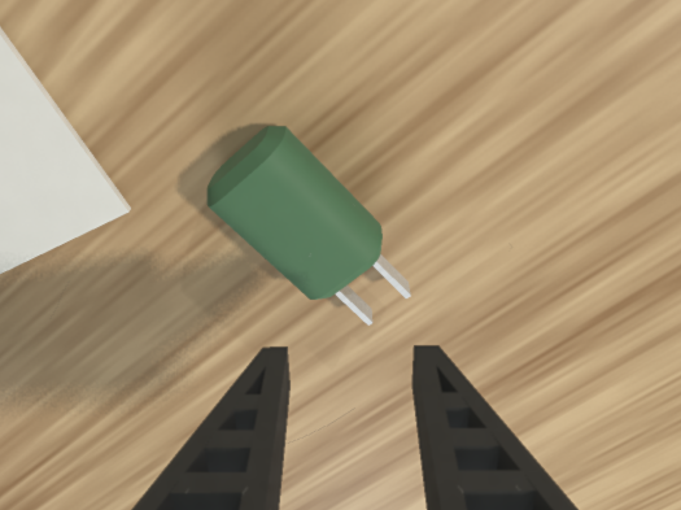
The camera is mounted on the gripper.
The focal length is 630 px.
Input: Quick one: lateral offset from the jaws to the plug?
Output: left 11 mm
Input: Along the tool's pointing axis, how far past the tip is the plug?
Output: 38 mm
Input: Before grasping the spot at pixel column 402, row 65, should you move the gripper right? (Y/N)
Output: Y
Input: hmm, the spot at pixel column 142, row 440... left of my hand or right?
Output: left
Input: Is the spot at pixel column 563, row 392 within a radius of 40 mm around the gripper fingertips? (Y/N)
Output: N
